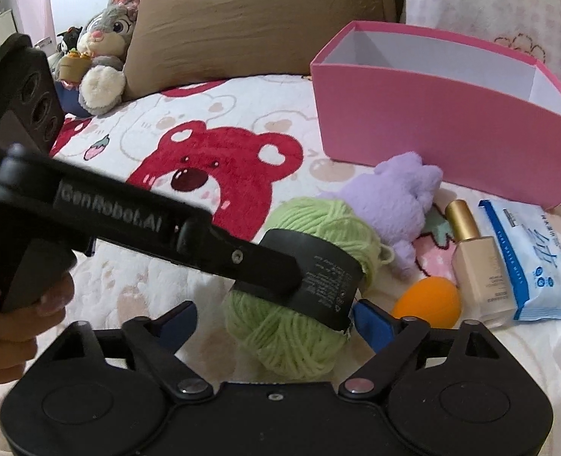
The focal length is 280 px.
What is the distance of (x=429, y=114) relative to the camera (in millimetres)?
202

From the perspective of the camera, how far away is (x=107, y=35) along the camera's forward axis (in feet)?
1.65

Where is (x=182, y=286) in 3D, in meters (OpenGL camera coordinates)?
(-0.083, -0.049, -0.226)

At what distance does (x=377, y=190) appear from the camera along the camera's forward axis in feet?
0.71

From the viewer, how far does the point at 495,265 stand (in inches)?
6.33

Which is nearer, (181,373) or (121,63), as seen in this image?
(181,373)

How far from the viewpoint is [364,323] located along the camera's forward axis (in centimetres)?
11.7

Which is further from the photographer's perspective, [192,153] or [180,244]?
[192,153]

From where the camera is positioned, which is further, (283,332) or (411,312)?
(411,312)

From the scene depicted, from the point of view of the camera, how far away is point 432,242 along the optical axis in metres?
0.21

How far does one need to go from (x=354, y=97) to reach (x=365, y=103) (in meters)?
0.01

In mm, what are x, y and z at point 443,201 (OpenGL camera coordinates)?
(154, 27, -236)

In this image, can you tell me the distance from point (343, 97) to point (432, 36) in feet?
0.72

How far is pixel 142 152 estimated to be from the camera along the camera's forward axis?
1.286 feet

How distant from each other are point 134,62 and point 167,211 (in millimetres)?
660

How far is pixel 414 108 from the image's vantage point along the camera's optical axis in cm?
20.5

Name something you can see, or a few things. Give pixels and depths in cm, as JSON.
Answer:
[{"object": "box", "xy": [430, 129], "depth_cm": 21.4}, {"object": "yarn", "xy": [298, 341], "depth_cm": 13.1}]

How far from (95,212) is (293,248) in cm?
10.5
